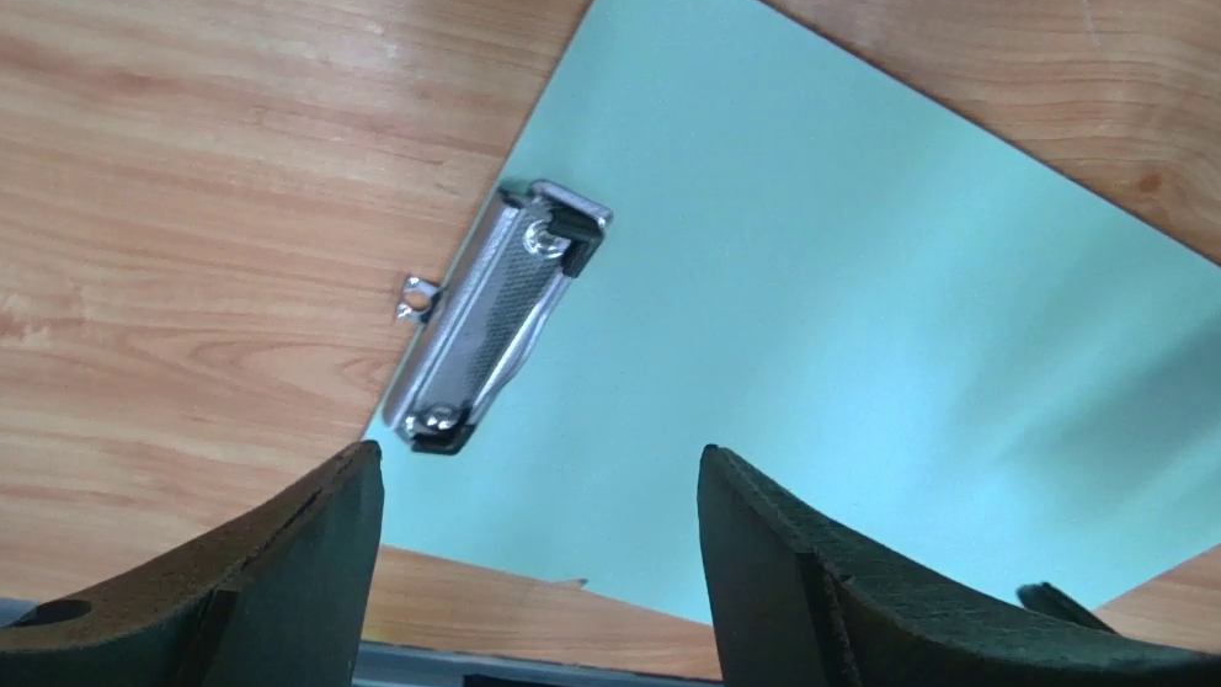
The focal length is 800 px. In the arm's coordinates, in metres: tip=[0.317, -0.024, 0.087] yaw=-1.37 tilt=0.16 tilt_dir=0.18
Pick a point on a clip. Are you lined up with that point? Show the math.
Clip: pixel (494, 309)
Spot straight below the gripper: (541, 240)
Gap right in the picture ≈ -0.013 m
Gap up in the picture ≈ -0.023 m
Picture right, in the arm's axes = (cos(yaw), sin(yaw)) = (cos(-1.37), sin(-1.37)) = (0.199, -0.980)
Picture up, in the arm's axes = (-sin(yaw), cos(yaw)) = (0.980, 0.199)
Move = gap right × picture right + gap up × picture up = -0.013 × (0.199, -0.980) + (-0.023) × (0.980, 0.199) = (-0.025, 0.008) m
Goal = tip + move = (0.317, -0.024) + (-0.025, 0.008) = (0.292, -0.016) m
Length of the move = √((-0.025)² + 0.008²) = 0.026 m
Lined up (within 0.02 m)? 0.026 ≥ 0.02, so no
